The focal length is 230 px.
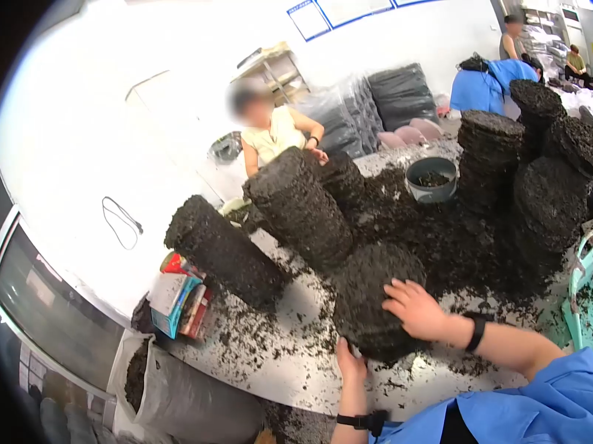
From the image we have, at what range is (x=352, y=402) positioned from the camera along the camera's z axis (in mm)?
352

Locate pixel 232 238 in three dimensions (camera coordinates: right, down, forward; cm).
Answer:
(-21.8, 5.3, 75.9)

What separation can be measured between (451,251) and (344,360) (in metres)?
0.422

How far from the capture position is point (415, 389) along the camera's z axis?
37.2 cm

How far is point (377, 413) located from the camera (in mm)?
349

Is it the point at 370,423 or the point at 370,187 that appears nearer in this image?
the point at 370,423

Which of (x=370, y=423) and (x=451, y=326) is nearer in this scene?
(x=451, y=326)

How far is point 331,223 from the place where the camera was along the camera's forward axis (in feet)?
2.283

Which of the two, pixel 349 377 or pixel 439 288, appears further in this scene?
pixel 439 288

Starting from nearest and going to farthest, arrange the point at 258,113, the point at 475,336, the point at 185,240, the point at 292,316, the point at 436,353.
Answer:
the point at 475,336
the point at 436,353
the point at 185,240
the point at 292,316
the point at 258,113

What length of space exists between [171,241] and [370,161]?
98.5cm

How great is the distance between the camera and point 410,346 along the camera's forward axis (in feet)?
1.455

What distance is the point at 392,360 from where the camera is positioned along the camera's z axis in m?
0.455

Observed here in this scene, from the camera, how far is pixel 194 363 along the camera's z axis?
2.660 ft

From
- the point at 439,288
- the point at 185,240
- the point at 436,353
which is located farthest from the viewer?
the point at 185,240

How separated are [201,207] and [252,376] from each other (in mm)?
578

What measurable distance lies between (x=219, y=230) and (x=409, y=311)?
60.1cm

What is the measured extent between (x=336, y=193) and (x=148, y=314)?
4.232ft

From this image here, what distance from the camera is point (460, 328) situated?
0.282 m

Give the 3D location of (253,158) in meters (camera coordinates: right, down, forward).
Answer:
(-0.278, -0.403, 1.410)

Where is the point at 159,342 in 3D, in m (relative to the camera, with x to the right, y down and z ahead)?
(-0.828, 0.681, 1.027)

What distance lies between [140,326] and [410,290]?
150.8cm

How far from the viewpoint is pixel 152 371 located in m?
0.733
